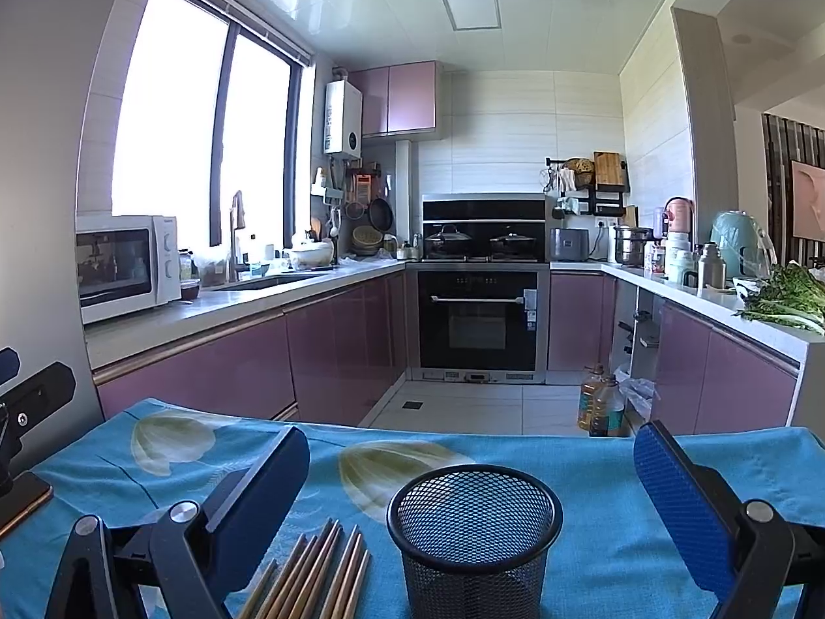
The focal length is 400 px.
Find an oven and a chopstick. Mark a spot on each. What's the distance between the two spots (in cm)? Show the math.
Oven: pixel (479, 321), depth ≈ 257.4 cm
Chopstick: pixel (348, 559), depth ≈ 25.7 cm
Gap in the image plane ≈ 22.7 cm
Depth gap = 257.4 - 25.7 = 231.7 cm
Total distance = √(gap in the image plane² + depth gap²) = √(22.7² + 231.7²) = 232.8 cm
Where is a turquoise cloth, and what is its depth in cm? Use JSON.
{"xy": [623, 612], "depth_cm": 19.7}
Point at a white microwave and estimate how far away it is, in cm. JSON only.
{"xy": [127, 259], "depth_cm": 72.2}
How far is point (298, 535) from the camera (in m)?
0.28
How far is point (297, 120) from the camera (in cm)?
223.6
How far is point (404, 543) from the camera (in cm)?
16.4
